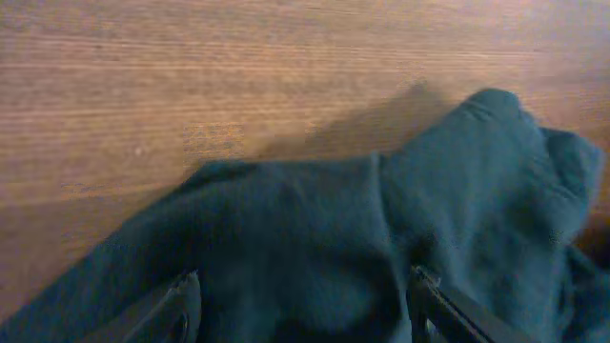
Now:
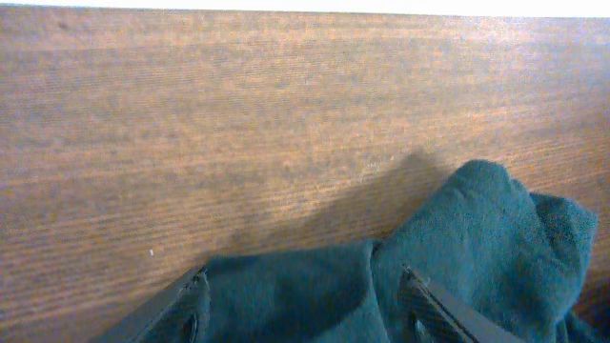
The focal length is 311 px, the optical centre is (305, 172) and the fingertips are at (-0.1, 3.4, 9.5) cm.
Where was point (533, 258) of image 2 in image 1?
[541, 187]
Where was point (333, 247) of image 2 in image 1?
[337, 158]
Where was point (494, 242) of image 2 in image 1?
[503, 166]
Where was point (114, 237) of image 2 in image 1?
[97, 133]
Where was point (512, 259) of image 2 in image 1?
[519, 188]
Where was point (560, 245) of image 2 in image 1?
[568, 177]
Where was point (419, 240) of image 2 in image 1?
[428, 153]
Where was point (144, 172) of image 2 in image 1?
[131, 71]
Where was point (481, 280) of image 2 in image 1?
[489, 203]
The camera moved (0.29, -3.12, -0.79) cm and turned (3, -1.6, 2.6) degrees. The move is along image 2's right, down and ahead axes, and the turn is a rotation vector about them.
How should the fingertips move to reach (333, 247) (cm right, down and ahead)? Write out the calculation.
Same point in image 1: (337, 158)
Lens distortion: small
With the camera's turn undone = (337, 158) rotated by (-3, 1.6, -2.6) degrees = (345, 173)
Shift in y = 173 - 247 = -74 px
Pixels from centre = 173 - 172 = 1 px
Depth = (focal length * move down - pixels from centre * move ahead) / shift = (311 * (-3.12) - 1 * (-0.79)) / (-74) = (-970.32 - (-0.79)) / (-74) = -969.53 / (-74) = 13.1 cm
Right of the camera = (x - centre x) * depth / focal length = (333 - 305) * 13.1 / 311 = 1.2 cm
Down from the camera = (y - centre y) * depth / focal length = (247 - 172) * 13.1 / 311 = 3.2 cm
Offset = (right, down, depth) - fingertips = (1.2, 3.2, 13.1) - (-0.1, 3.4, 9.5) = (1.3, -0.2, 3.6) cm
Would closing now pinch that exact spot? no
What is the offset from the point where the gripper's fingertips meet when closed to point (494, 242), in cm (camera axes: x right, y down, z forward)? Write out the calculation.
Same point in image 1: (503, 166)
Lens distortion: small
With the camera's turn undone = (503, 166) rotated by (-3, 1.6, -2.6) degrees = (515, 173)
Shift in y = 173 - 242 = -69 px
Pixels from centre = 173 - 172 = 1 px
Depth = (focal length * move down - pixels from centre * move ahead) / shift = (311 * (-3.12) - 1 * (-0.79)) / (-69) = (-970.32 - (-0.79)) / (-69) = -969.53 / (-69) = 14.1 cm
Right of the camera = (x - centre x) * depth / focal length = (494 - 305) * 14.1 / 311 = 8.6 cm
Down from the camera = (y - centre y) * depth / focal length = (242 - 172) * 14.1 / 311 = 3.2 cm
Offset = (right, down, depth) - fingertips = (8.6, 3.2, 14.1) - (-0.1, 3.4, 9.5) = (8.7, -0.2, 4.6) cm
Would closing now pinch that exact spot? no
